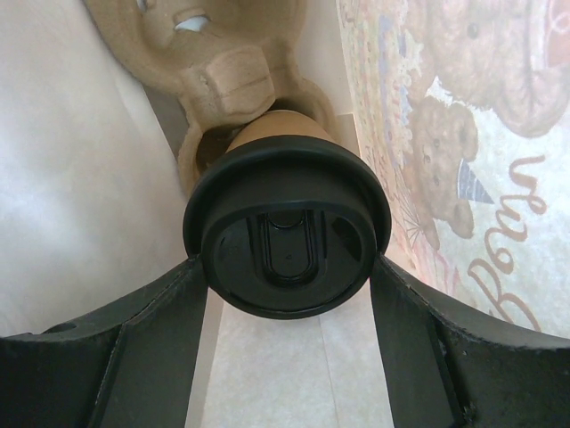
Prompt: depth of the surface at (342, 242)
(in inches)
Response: 5.6 inches

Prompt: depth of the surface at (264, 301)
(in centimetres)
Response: 15.3 centimetres

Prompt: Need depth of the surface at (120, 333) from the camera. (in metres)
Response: 0.073 metres

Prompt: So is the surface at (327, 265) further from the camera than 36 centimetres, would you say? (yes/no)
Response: No

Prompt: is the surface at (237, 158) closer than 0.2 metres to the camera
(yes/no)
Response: Yes

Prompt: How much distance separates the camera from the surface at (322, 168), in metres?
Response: 0.135 metres

